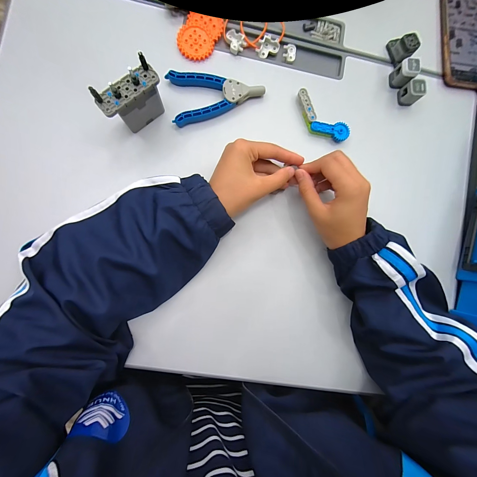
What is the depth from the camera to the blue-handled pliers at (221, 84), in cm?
31.1
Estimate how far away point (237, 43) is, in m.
0.317
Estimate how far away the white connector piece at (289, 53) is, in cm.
33.3
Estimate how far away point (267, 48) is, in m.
0.319
